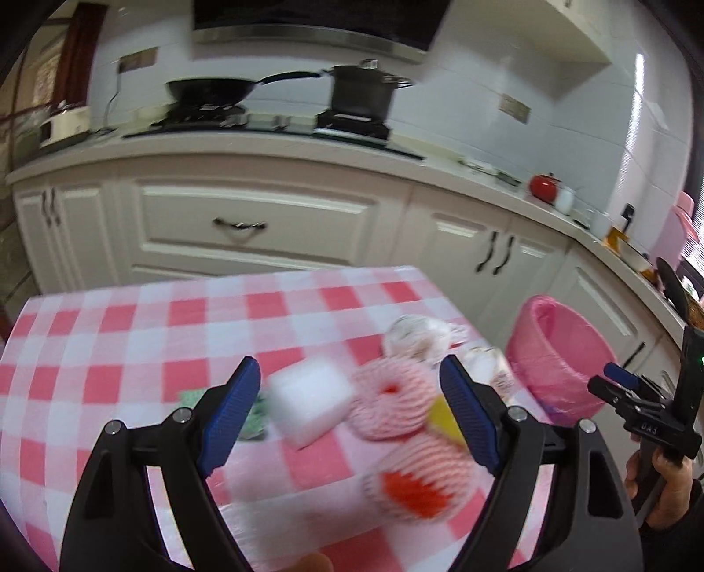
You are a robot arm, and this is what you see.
Point to a pot.
Answer: (363, 95)
